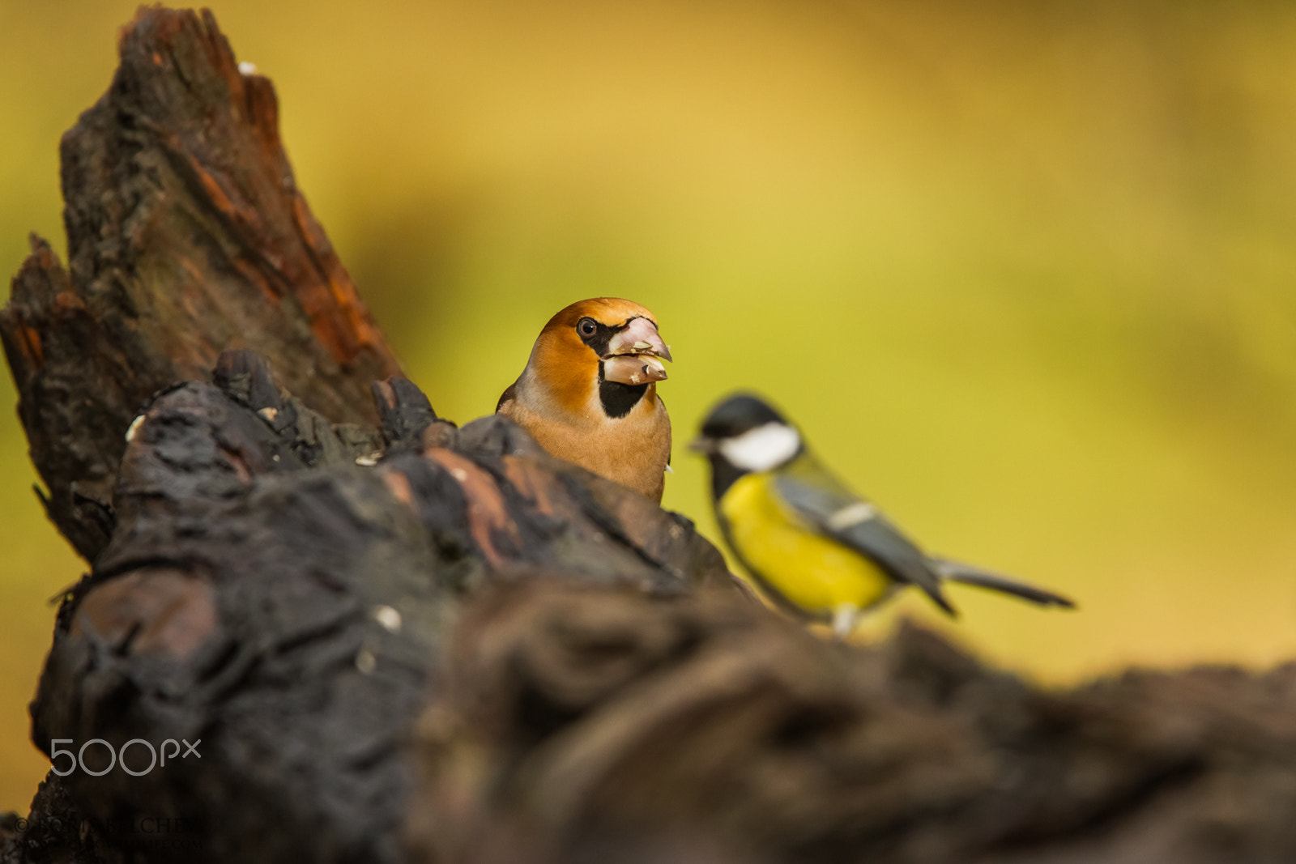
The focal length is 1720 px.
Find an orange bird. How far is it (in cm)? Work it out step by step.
Location: (599, 393)
Edge pixels: (568, 307), (658, 501)
Apparent size = sqrt((658 - 568)^2 + (501 - 307)^2) = 214 px
Physical size ≈ 8.0 cm
Distance from the camera = focal length * physical size / apparent size = 1720 * 8.0 / 214 = 64.3 cm
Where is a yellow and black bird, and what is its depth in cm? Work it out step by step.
Location: (816, 525)
Edge pixels: (693, 444), (1072, 605)
Apparent size = sqrt((1072 - 693)^2 + (605 - 444)^2) = 412 px
Physical size ≈ 11.6 cm
Distance from the camera = focal length * physical size / apparent size = 1720 * 11.6 / 412 = 48.4 cm
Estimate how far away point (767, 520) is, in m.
0.486
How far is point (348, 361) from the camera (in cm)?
67.1
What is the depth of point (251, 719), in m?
0.404
